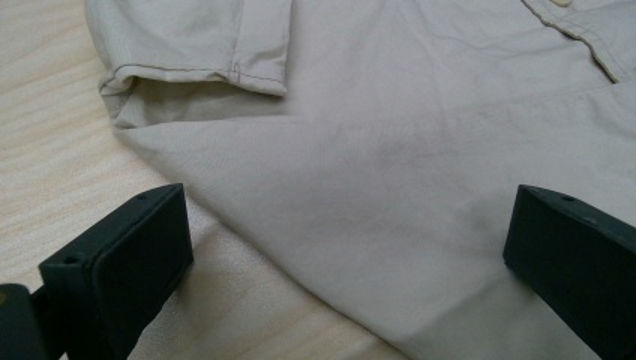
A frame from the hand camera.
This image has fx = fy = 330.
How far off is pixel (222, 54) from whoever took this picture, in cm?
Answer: about 11.9 cm
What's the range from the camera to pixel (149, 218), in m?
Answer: about 0.068 m
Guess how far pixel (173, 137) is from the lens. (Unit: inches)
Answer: about 3.7 in
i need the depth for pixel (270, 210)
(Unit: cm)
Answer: about 9.7 cm
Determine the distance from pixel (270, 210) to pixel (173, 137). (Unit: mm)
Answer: about 35 mm
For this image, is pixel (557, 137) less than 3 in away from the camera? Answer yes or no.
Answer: no
